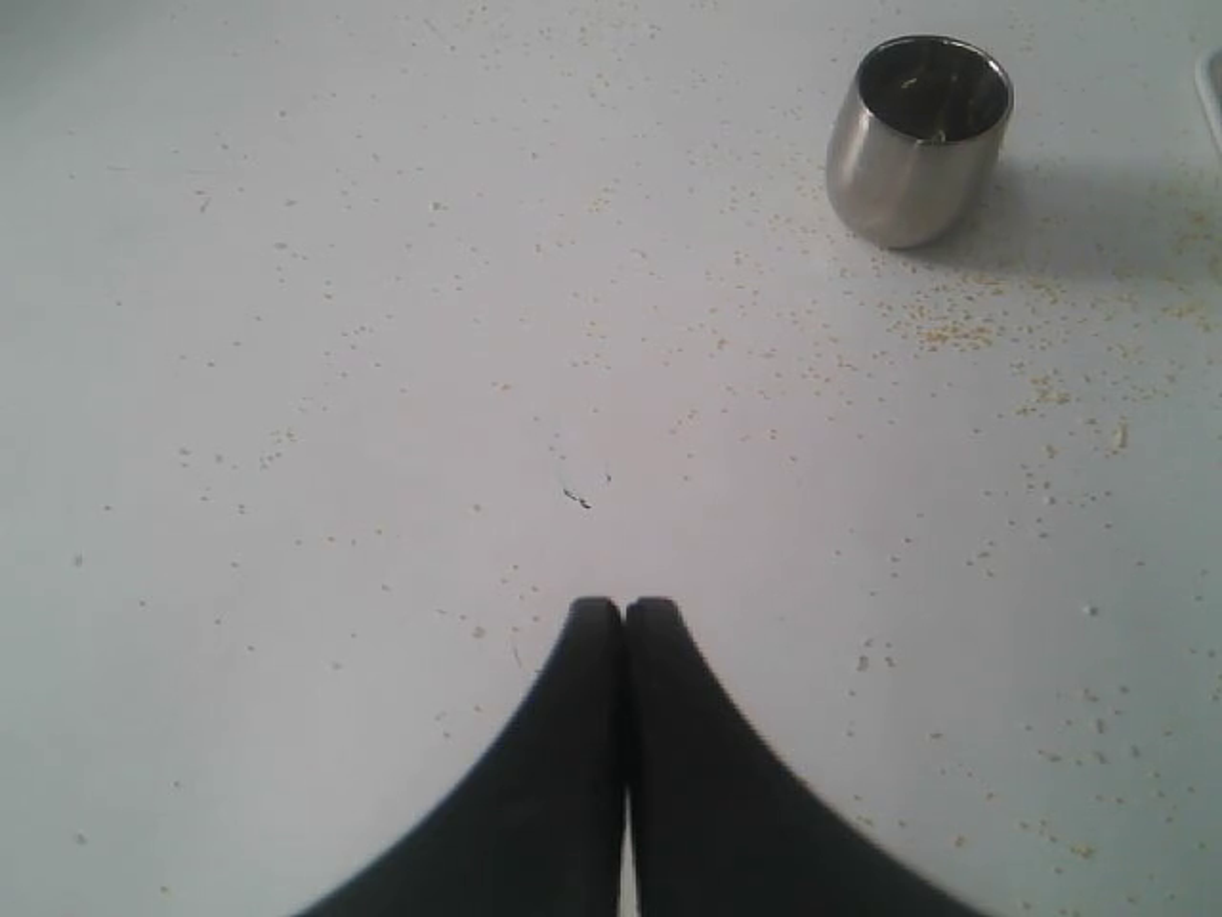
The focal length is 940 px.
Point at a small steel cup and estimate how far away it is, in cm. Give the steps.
Position in the image: (913, 148)
Edges: (841, 109), (988, 171)
Span in pixels = √((988 − 841)² + (171 − 109)²) = 160 px
Actual span ≈ 6.9 cm
Distance from the camera = focal length × actual span / span in pixels = 940 × 6.9 / 160 = 40.5 cm
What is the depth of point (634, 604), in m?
0.371
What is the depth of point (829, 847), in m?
0.067
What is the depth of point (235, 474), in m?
0.410
